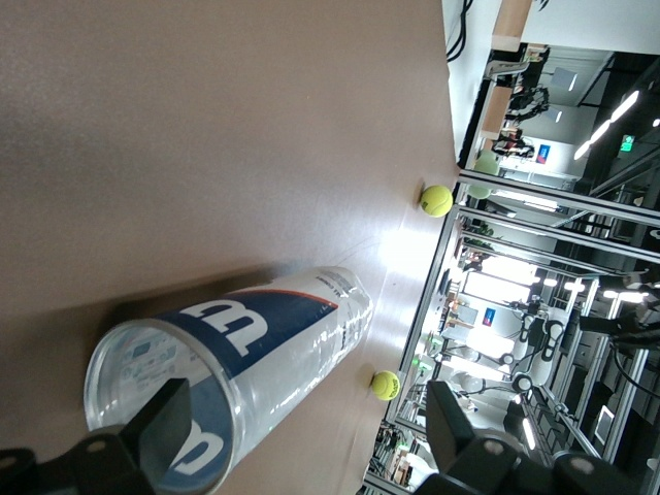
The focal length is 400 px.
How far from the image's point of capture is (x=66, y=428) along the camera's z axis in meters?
0.167

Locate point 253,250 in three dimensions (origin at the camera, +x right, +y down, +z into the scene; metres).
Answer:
(-0.054, -0.001, 0.269)

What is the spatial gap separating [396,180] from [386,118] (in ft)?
0.499

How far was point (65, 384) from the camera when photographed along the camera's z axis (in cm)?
16.0

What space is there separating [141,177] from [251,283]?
0.413ft

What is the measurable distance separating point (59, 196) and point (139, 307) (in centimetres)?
6.7

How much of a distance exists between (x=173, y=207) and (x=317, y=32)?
0.521ft

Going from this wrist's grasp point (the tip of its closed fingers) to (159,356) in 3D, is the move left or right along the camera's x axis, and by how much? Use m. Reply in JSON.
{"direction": "left", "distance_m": 0.074}

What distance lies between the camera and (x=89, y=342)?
165 mm

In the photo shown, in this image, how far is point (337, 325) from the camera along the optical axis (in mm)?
252

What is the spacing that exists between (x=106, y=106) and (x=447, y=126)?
0.910 m

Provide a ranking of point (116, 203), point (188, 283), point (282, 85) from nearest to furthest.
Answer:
1. point (116, 203)
2. point (188, 283)
3. point (282, 85)

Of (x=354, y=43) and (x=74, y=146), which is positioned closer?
(x=74, y=146)

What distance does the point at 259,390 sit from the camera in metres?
0.173

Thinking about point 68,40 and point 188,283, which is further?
point 188,283

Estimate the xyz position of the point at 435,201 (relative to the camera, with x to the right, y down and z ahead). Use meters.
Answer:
(0.217, -0.107, 0.846)

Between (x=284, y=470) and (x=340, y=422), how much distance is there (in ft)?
0.916

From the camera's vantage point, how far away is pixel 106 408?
173mm

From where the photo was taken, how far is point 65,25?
0.402ft

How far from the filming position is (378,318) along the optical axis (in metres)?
0.819

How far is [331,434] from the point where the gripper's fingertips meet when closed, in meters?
0.594

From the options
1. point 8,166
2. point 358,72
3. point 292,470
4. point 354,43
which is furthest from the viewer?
point 292,470

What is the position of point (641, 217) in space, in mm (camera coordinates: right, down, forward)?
(975, -110, 1251)

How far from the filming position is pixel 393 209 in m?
0.649

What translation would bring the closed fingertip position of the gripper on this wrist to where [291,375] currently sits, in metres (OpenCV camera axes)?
(-0.010, -0.001, 0.034)

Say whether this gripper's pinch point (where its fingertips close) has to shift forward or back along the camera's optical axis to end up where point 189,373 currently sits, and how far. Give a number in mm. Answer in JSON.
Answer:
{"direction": "forward", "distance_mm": 28}

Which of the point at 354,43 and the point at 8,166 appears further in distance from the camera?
the point at 354,43
